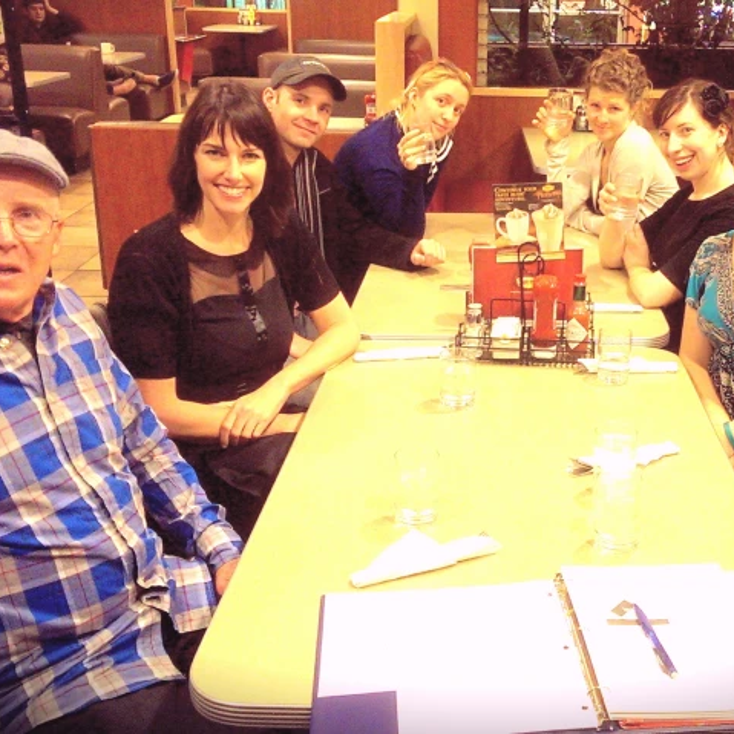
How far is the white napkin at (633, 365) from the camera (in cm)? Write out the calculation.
Edges: (578, 363), (678, 366)
Physical size ≈ 22.1 cm
Size in pixels = √((678 − 578)² + (366 − 363)²) = 100 px
Focal length ≈ 970 px
Distance = focal length × physical size / size in pixels = 970 × 22.1 / 100 = 214.4 cm
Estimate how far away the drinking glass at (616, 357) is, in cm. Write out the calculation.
Edges: (614, 331), (613, 385)
Physical size ≈ 11.7 cm
Size in pixels = √((614 − 613)² + (385 − 331)²) = 54 px
Distance = focal length × physical size / size in pixels = 970 × 11.7 / 54 = 210.2 cm
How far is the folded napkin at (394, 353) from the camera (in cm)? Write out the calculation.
Edges: (353, 356), (448, 351)
Physical size ≈ 21.2 cm
Size in pixels = √((448 − 353)² + (356 − 351)²) = 95 px
Distance = focal length × physical size / size in pixels = 970 × 21.2 / 95 = 216.5 cm
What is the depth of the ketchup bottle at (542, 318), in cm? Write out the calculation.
Edges: (545, 274), (545, 351)
Physical size ≈ 17.4 cm
Size in pixels = 351 − 274 = 77 px
Distance = focal length × physical size / size in pixels = 970 × 17.4 / 77 = 219.2 cm
